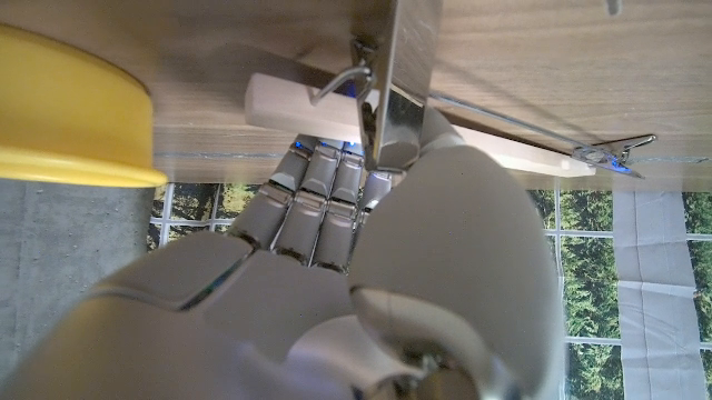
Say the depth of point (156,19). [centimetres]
8.8 cm
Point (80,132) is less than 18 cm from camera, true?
yes
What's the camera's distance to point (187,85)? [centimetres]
13.3 cm
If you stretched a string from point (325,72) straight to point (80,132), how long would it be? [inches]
4.1 in
